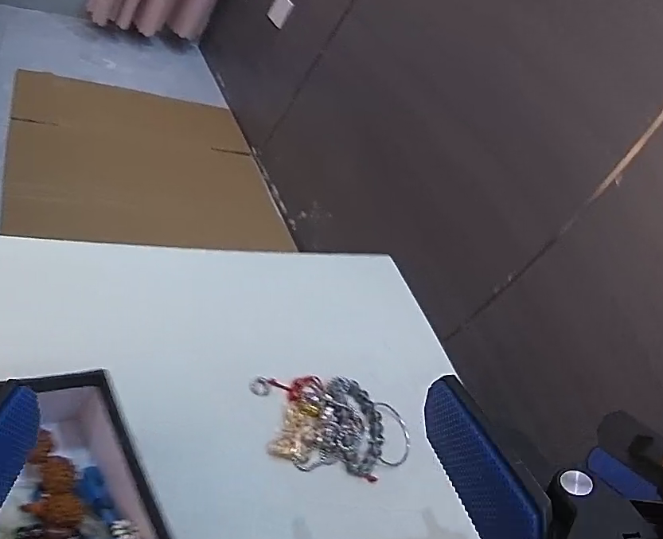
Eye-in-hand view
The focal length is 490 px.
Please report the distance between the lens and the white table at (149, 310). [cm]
30.9 centimeters

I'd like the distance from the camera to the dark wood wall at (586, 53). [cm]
67.1 centimeters

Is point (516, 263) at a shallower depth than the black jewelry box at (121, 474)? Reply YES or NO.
NO

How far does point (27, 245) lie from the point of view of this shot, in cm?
27.8 centimeters

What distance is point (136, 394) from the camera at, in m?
0.266 meters

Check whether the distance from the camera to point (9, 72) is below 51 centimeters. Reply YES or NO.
NO

